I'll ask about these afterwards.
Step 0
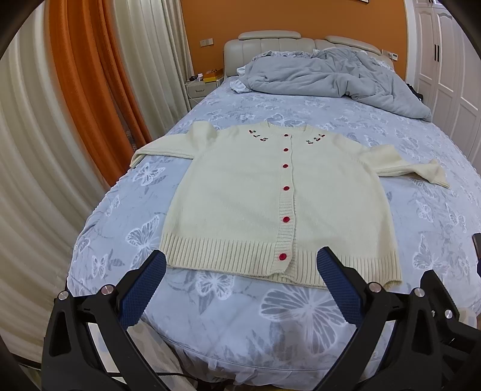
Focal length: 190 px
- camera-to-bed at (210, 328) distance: 22.3 cm
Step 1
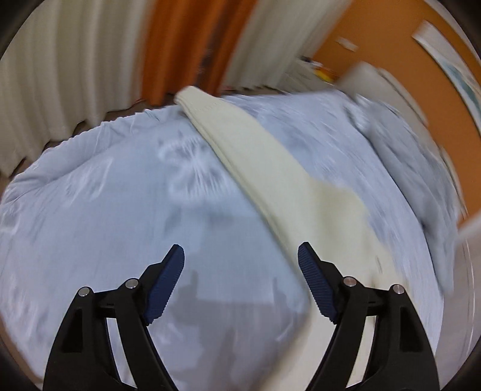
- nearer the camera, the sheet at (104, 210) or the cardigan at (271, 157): The sheet
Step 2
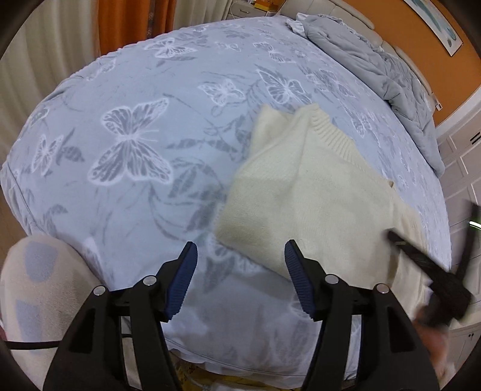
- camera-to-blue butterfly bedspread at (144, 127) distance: 18.8 cm
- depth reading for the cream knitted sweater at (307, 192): 19.1 cm
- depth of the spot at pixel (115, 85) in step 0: 84.6 cm
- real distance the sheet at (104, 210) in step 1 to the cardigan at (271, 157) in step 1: 24.1 cm
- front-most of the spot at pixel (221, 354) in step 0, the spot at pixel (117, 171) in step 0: The spot at pixel (221, 354) in step 0
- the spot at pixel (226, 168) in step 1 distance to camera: 25.2 cm
